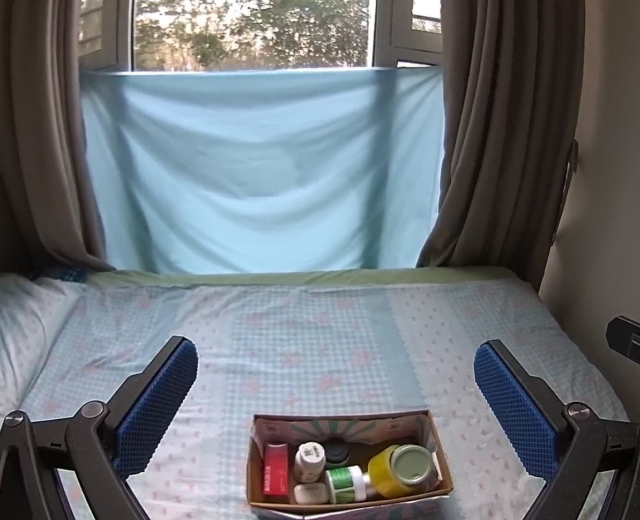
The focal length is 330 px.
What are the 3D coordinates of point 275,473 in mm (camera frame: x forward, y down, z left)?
(467, 360, 79)

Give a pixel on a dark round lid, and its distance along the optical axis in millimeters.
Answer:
(337, 452), 505 millimeters

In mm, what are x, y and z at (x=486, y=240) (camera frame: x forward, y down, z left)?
(1044, -63, -580)

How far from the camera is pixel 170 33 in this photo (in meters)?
0.82

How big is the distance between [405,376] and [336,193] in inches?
25.81

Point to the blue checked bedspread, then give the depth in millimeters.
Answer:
(326, 346), 772 millimeters

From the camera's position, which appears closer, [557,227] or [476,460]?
[476,460]

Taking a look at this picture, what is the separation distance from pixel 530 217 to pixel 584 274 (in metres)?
0.29

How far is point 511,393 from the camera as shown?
0.08 meters

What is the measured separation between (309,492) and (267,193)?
89.6cm

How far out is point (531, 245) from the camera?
39.95 inches

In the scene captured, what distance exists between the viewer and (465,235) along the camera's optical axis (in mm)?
992

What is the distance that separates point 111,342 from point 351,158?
920 mm

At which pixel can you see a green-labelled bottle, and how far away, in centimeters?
[347,482], 43.7 centimeters

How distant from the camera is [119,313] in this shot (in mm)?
824

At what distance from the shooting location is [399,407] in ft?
2.05

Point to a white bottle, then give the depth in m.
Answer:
[311, 459], 0.440 m

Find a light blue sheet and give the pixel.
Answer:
(262, 171)

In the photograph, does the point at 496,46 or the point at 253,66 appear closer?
the point at 496,46

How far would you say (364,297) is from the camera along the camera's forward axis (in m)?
0.92

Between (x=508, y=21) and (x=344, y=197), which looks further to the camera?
(x=344, y=197)

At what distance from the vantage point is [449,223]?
0.99m

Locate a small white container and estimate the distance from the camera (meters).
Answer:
[311,492], 0.459 meters
